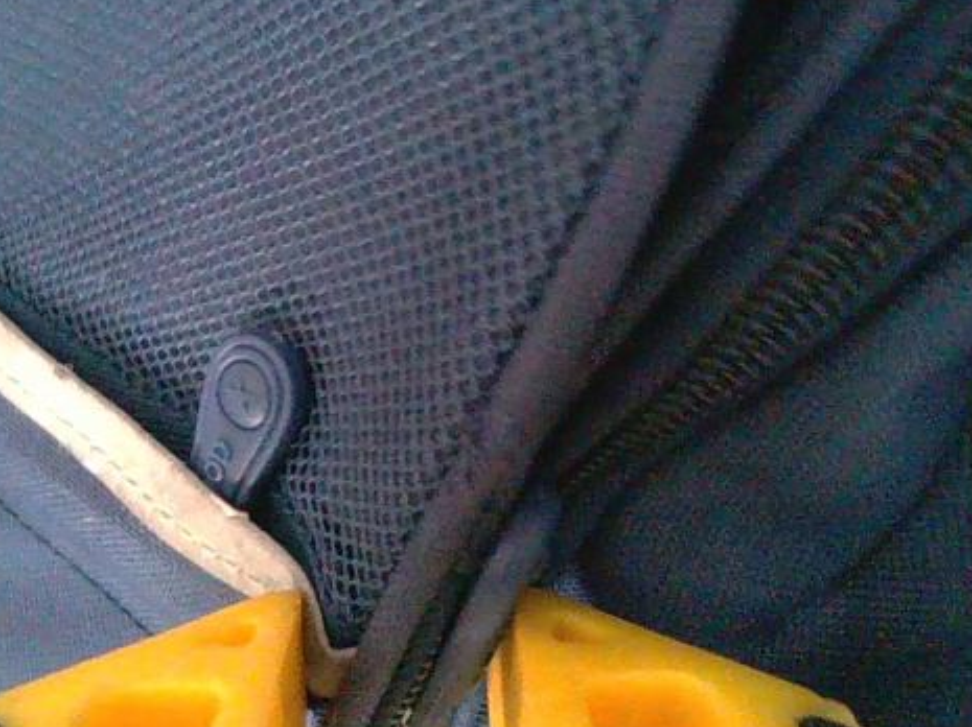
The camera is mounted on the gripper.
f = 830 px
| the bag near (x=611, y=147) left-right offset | 0.017m to the right |
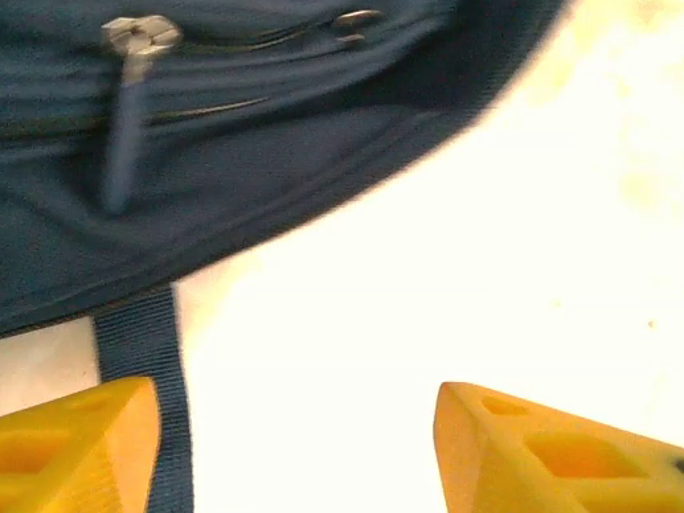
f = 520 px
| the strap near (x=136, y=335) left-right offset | 0.046m to the left |
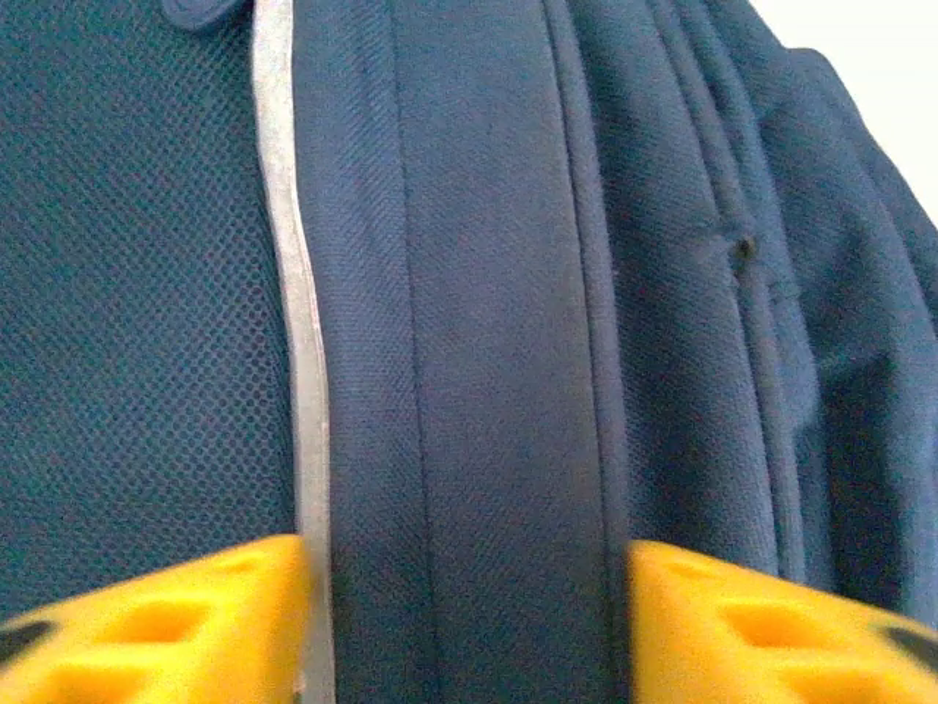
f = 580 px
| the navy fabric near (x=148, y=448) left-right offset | 0.054m to the left |
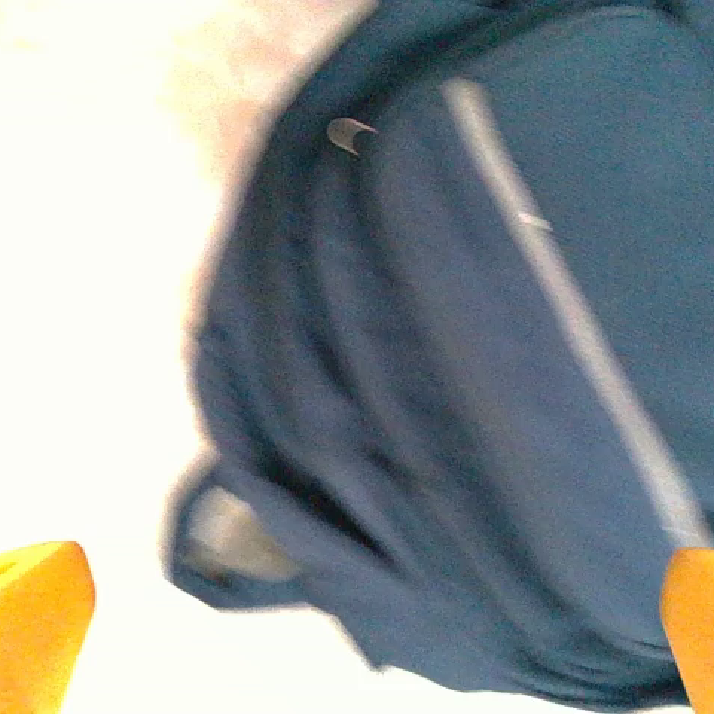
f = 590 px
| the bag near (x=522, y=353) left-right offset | 0.049m to the right |
